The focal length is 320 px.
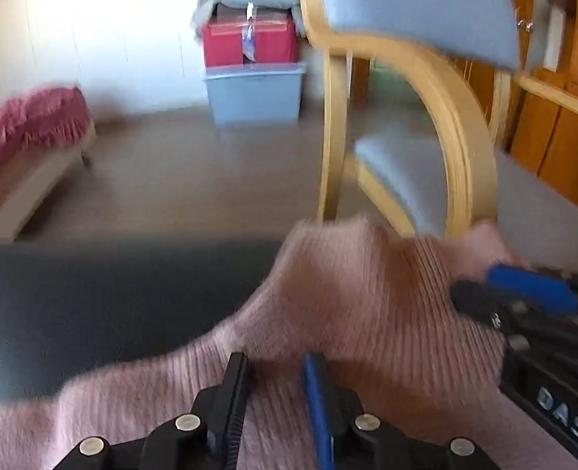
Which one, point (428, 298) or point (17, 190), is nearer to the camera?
point (428, 298)

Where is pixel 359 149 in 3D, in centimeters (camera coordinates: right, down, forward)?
(12.3, -15.1, 53.5)

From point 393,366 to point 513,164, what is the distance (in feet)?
1.861

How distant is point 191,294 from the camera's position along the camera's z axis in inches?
6.11

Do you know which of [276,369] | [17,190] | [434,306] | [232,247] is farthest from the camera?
[17,190]

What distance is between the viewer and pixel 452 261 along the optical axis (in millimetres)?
158

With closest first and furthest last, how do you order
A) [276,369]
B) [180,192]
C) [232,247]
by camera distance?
[276,369] < [232,247] < [180,192]

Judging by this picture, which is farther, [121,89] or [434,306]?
[121,89]

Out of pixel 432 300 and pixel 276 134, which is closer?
pixel 432 300

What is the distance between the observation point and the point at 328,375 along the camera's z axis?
9.4 centimetres

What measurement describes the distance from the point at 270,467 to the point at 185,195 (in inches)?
47.45

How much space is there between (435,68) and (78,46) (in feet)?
7.545

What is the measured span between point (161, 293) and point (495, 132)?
0.749 meters

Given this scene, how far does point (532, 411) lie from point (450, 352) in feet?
0.179

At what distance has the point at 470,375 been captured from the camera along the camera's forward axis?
0.353 ft

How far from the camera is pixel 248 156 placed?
4.692 ft

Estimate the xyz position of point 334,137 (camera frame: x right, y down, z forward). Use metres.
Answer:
(0.079, -0.170, 0.530)

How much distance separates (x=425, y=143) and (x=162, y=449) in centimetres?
56.2

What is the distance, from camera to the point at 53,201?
1196mm

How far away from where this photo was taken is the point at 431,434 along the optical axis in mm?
93

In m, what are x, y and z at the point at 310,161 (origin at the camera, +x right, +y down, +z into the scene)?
(0.095, -0.332, 1.400)

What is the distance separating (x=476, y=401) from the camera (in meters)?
0.099

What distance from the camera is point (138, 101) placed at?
1864mm
